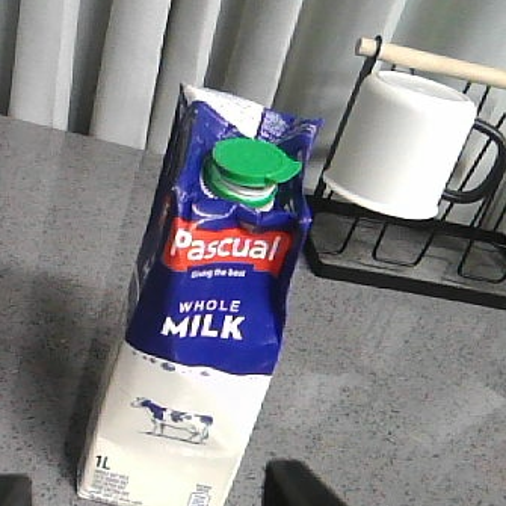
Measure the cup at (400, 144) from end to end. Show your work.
Actual span ≈ 13.1 cm
Opposite edges: (346, 124), (498, 181)
Span in the image = √((498 - 346)² + (181 - 124)²) = 162 px
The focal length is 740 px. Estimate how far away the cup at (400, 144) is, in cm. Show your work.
Distance from the camera = focal length · actual span / span in the image = 740 · 13.1 / 162 = 59.8 cm
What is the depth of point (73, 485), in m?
0.39
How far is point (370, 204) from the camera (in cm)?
57.5
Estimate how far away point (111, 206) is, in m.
0.65
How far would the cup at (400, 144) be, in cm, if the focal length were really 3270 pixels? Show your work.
Distance from the camera = focal length · actual span / span in the image = 3270 · 13.1 / 162 = 264.4 cm
